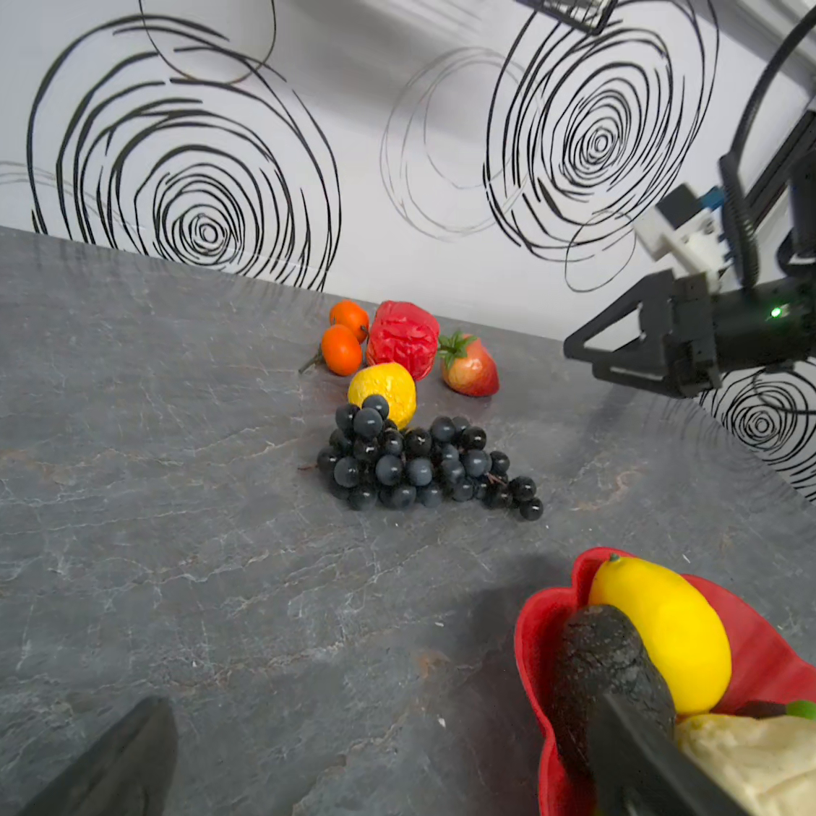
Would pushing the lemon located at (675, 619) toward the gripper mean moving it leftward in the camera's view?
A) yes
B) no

A)

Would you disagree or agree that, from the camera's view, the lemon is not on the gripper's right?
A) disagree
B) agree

A)

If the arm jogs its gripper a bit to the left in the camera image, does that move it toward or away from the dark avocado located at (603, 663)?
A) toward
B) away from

B)

